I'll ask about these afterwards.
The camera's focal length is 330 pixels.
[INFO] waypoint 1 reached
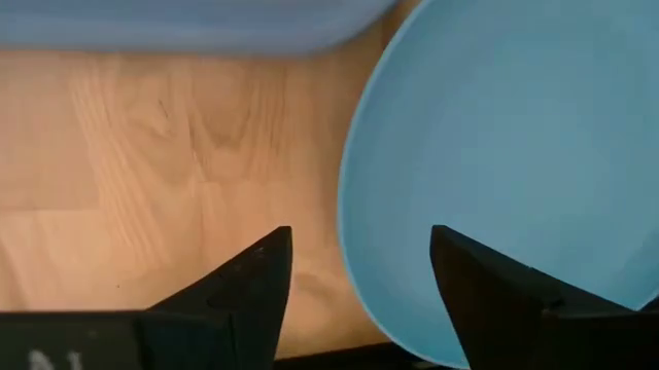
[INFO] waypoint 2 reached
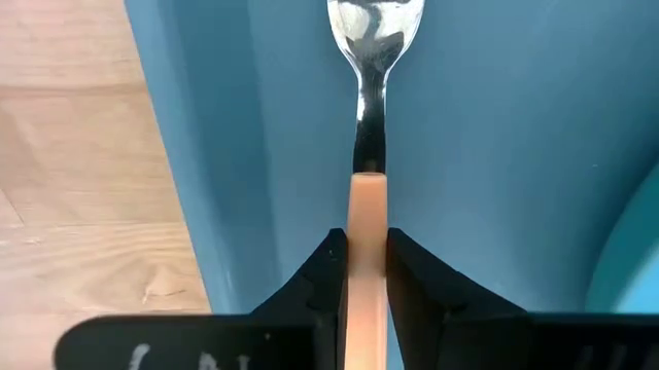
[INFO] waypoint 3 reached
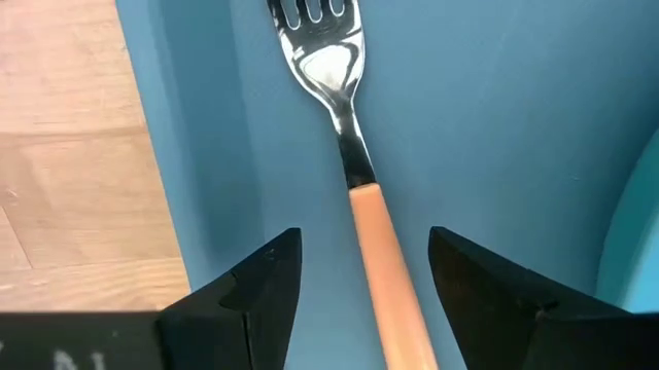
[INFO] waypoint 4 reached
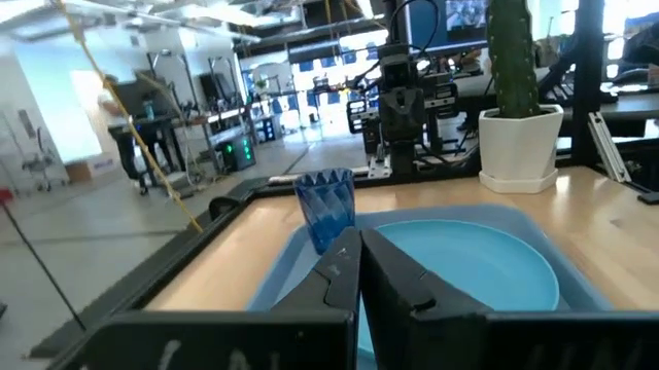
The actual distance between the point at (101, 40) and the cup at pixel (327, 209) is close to 596 cm.
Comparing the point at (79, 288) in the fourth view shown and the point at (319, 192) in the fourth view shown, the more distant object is the point at (79, 288) in the fourth view shown.
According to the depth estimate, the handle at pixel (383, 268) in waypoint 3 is 11 cm from the camera.
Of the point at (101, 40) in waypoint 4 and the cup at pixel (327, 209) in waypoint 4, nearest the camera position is the cup at pixel (327, 209) in waypoint 4.
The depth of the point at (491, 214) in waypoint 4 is 50 cm.
